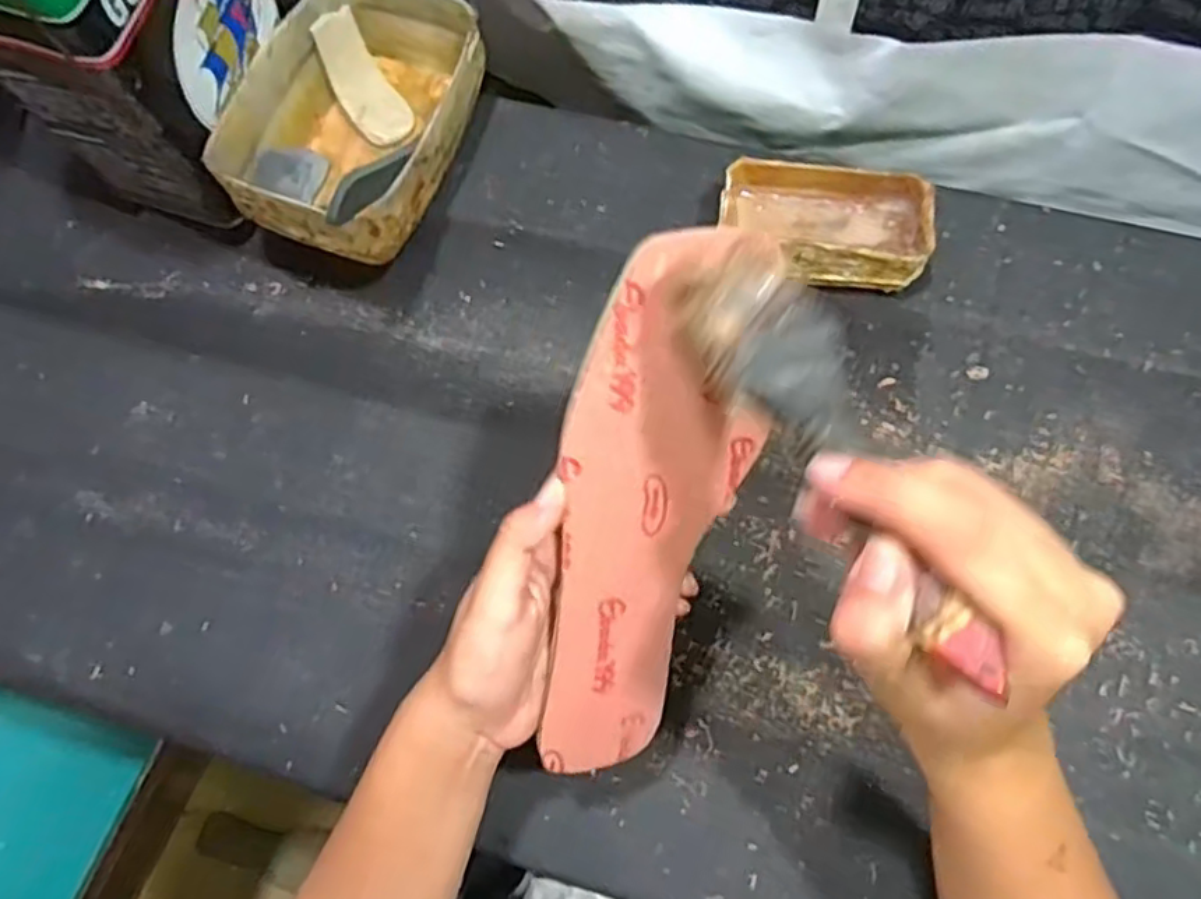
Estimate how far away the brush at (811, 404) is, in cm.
24.3
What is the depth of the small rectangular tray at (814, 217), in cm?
53.5
